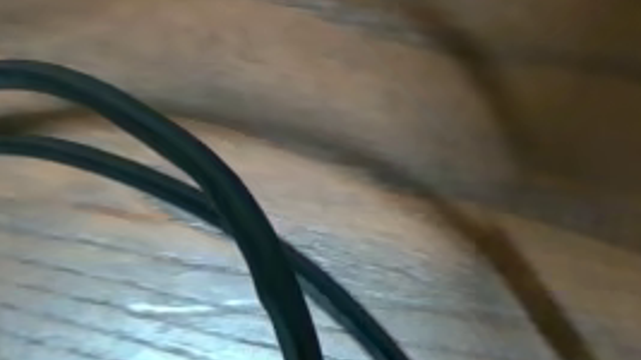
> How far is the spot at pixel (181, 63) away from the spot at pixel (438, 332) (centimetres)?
7.1 cm
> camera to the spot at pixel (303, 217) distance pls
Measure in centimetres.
14.9 cm
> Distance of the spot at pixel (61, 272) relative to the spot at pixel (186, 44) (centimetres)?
5.3 cm
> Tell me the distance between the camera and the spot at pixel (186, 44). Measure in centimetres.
15.0 cm
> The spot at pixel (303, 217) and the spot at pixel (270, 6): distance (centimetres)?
3.9 cm
